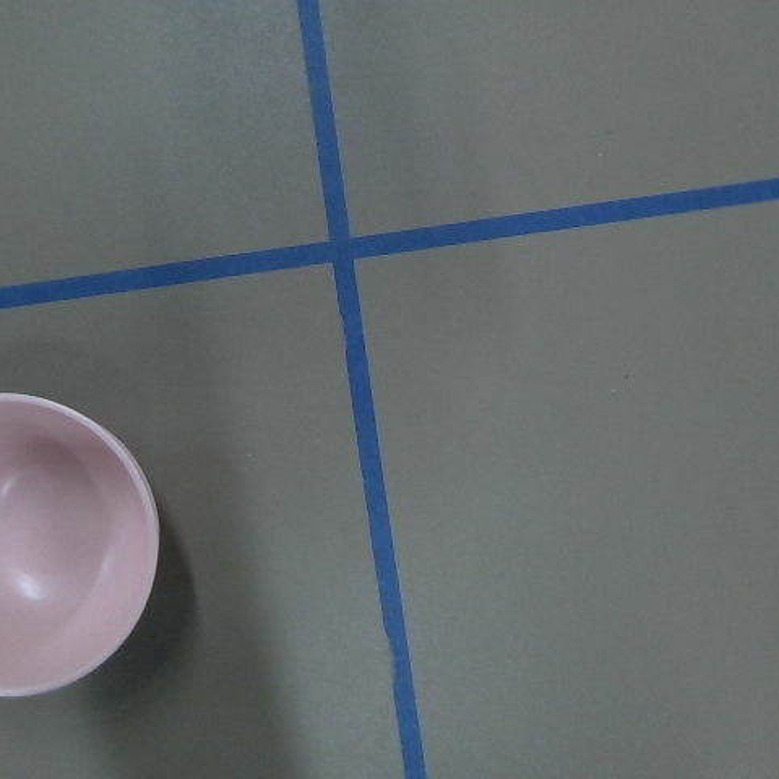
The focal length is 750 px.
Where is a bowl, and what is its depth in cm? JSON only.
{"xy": [8, 523], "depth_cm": 35.0}
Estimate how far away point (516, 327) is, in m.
0.358
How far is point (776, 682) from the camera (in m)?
0.358
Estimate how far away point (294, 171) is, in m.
0.358
